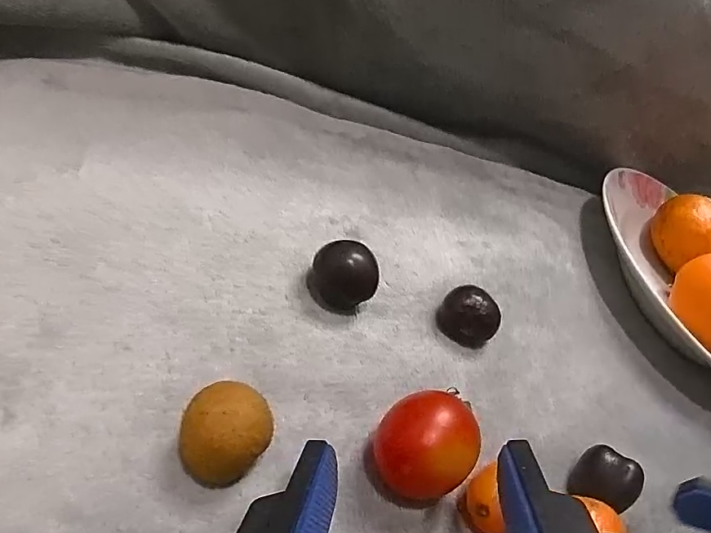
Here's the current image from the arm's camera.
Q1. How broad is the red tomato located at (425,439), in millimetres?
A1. roughly 31 mm

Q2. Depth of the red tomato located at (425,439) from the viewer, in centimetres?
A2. I'd estimate 13.3 cm.

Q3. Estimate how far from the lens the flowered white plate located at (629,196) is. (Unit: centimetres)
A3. The camera is 31.1 cm from the flowered white plate located at (629,196).

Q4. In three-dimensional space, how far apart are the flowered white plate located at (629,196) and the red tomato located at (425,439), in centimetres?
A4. Somewhere around 25.6 cm.

